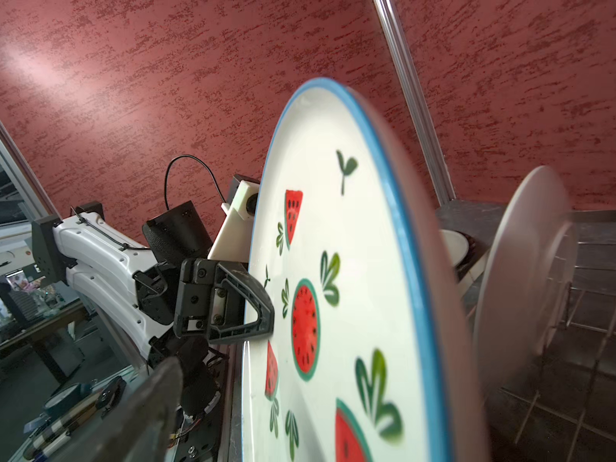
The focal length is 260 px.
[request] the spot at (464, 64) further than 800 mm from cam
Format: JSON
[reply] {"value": false}
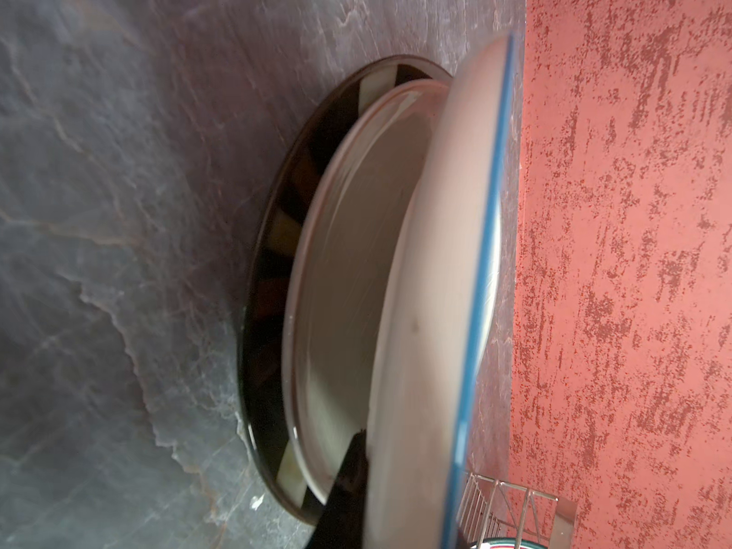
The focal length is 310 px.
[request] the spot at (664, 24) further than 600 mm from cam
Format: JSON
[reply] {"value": false}
